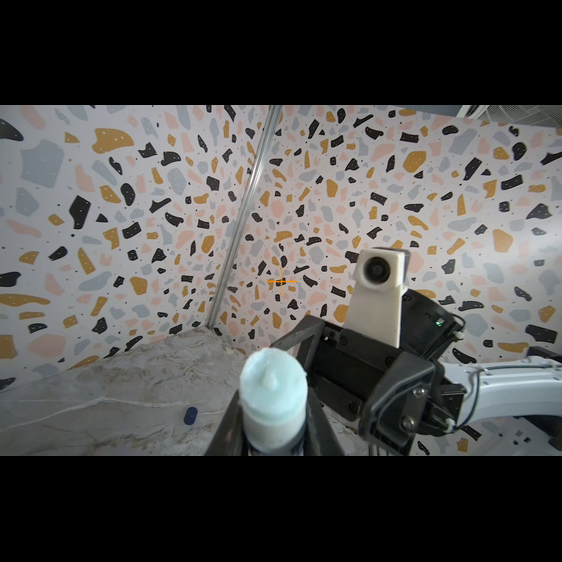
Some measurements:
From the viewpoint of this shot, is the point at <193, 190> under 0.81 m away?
Yep.
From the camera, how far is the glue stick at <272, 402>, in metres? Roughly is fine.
0.06
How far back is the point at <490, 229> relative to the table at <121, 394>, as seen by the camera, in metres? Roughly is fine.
0.09
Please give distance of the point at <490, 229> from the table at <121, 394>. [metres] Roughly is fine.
1.02
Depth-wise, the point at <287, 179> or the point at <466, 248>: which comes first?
point at <466, 248>
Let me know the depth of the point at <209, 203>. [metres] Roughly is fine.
0.64
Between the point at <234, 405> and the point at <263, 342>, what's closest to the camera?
point at <234, 405>
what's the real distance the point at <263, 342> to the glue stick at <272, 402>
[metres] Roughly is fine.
0.77
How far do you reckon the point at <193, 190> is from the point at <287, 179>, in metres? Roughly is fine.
0.35
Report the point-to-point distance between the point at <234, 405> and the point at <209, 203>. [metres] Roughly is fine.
0.67
